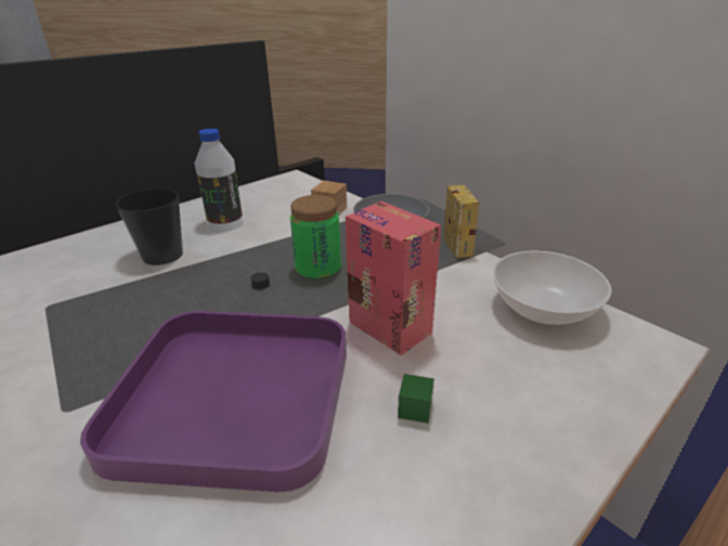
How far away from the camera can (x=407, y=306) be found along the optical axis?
536 mm

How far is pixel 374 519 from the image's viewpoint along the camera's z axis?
1.309ft

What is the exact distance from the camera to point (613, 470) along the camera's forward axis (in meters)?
0.431

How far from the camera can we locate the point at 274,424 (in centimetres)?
48.2

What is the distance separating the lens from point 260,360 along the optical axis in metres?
0.561

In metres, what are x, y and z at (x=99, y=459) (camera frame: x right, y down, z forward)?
(-0.227, 0.161, 0.422)

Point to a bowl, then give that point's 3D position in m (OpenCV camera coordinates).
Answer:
(550, 286), at (0.266, 0.019, 0.672)

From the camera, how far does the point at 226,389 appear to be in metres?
0.523

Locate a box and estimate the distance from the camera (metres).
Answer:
[460,221], 0.724 metres

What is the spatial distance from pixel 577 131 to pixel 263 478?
81.1 centimetres

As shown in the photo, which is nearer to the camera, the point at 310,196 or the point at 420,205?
the point at 310,196

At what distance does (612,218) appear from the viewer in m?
0.898

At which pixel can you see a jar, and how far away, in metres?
[315, 236], 0.669 metres

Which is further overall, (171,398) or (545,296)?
(545,296)

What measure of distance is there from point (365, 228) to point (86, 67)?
649mm

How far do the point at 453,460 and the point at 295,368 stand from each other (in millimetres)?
203

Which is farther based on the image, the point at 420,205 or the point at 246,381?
the point at 420,205

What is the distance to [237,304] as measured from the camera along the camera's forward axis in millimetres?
660

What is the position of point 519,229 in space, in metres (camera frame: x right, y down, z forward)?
(0.350, -0.098, 1.065)

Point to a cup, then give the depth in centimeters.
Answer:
[153,224], 70.9 centimeters

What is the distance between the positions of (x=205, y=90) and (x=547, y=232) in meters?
0.772
